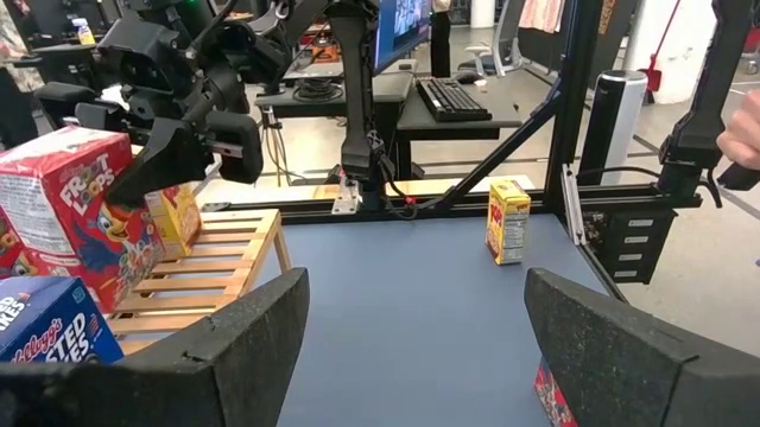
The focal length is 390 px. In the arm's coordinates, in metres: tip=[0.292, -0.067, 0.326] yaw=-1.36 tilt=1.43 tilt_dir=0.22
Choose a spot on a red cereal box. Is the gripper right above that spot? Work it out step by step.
Red cereal box: at (88, 239)
Going straight down, the gripper lands: below the image
Error right in the image ≈ -0.213 m
Error up in the image ≈ 0.132 m
Image right, in the arm's axes = (cos(yaw), sin(yaw)) = (cos(-1.36), sin(-1.36)) = (0.209, -0.978)
Image up, in the arm's axes = (-sin(yaw), cos(yaw)) = (0.978, 0.209)
Move = error right × image right + error up × image up = -0.213 × (0.209, -0.978) + 0.132 × (0.978, 0.209) = (0.085, 0.236) m
Goal = tip + move = (0.292, -0.067) + (0.085, 0.236) = (0.377, 0.169) m
Distance to move = √(0.085² + 0.236²) = 0.251 m
Lined up (within 0.02 m)? 0.251 ≥ 0.02, so no
